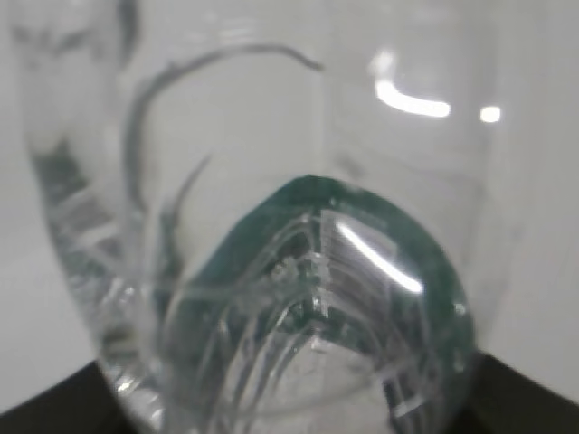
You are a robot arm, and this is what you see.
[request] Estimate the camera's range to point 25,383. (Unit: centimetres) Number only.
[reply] 27.7
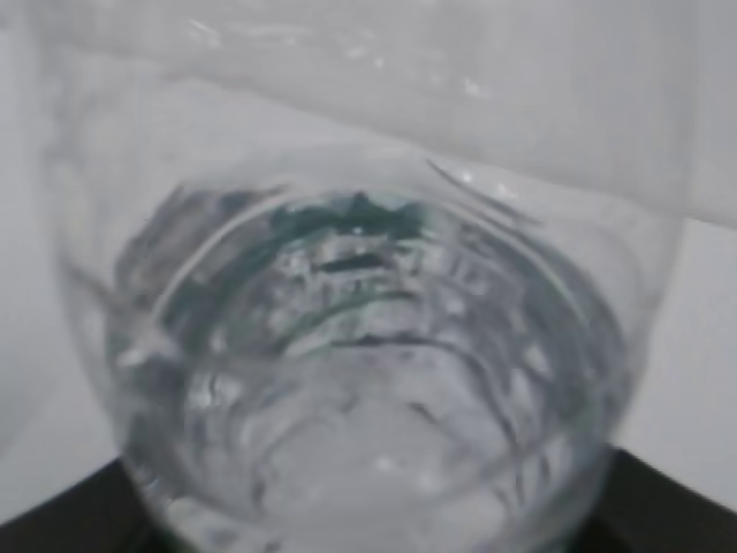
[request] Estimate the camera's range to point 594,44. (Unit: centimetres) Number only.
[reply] 44.1
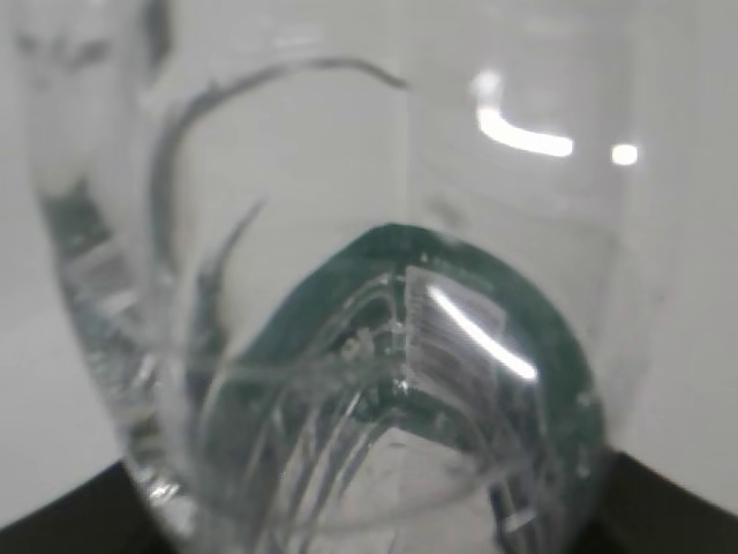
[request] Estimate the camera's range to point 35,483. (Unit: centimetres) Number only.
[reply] 28.3
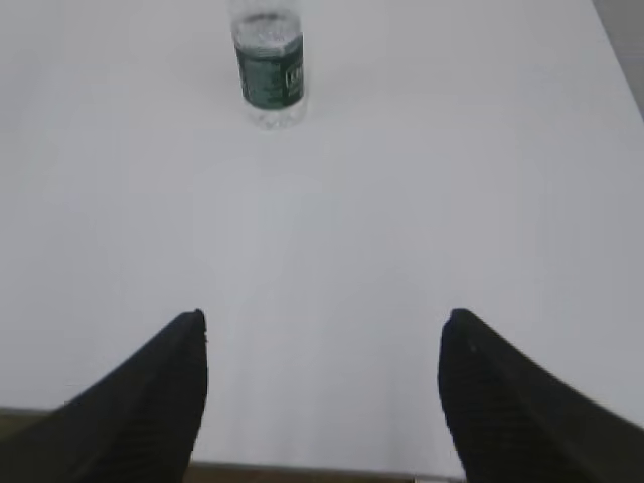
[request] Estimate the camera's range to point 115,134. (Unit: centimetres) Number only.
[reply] 47.3
